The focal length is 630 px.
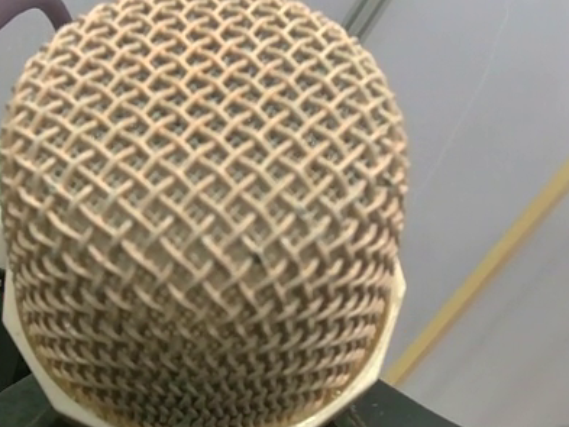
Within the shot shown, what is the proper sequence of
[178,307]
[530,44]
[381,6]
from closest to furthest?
1. [178,307]
2. [530,44]
3. [381,6]

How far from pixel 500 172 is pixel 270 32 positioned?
73.6cm

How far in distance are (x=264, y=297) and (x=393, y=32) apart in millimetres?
888

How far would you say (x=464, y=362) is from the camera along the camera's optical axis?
0.749 m

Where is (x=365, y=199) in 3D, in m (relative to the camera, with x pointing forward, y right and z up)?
(0.068, 0.008, 0.001)

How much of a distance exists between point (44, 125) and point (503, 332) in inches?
28.66

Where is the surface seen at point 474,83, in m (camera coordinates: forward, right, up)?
(0.808, 0.228, 0.158)

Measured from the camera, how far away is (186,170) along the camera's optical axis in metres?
0.062

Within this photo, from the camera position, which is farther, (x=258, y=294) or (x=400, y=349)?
(x=400, y=349)

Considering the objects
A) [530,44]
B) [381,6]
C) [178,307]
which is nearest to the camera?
[178,307]

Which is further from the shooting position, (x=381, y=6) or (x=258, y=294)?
(x=381, y=6)

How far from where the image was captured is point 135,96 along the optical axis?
0.215 feet

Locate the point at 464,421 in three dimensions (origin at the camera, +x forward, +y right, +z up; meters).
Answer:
(0.735, 0.203, -0.240)

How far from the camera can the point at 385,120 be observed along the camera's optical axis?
7.2 cm

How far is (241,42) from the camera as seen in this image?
0.069 metres

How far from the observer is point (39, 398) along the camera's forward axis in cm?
8.7

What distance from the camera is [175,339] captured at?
0.207 ft

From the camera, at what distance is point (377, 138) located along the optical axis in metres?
0.070

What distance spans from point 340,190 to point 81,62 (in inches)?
1.23

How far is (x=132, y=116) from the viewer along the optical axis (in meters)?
0.064

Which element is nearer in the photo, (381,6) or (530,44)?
(530,44)

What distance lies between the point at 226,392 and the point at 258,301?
1.3cm
